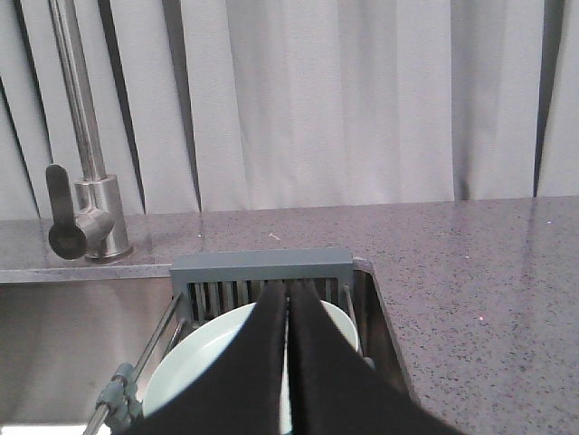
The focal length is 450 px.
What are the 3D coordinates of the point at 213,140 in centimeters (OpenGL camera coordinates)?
(-10.5, 8.6, -61.8)

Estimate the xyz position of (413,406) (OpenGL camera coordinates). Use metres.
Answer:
(0.018, -0.030, -0.066)

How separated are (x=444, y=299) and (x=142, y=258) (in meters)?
0.325

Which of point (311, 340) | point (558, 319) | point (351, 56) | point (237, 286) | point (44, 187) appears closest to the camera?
point (311, 340)

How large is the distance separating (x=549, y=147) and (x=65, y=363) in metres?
0.668

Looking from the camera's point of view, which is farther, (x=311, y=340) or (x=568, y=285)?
(x=568, y=285)

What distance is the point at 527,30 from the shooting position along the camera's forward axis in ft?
1.831

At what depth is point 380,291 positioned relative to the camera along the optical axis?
40.7 centimetres

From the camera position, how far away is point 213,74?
58.6 centimetres

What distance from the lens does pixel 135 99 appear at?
0.606 m

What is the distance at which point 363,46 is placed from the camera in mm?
589

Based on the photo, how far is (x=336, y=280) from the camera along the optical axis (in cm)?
46.9

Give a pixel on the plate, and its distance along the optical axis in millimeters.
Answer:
(180, 372), 404 millimeters

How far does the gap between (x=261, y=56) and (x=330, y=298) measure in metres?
0.326

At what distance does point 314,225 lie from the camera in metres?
0.575

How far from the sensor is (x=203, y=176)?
0.638 meters

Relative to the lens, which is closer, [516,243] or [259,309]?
[259,309]

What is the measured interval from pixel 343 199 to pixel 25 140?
1.494 ft
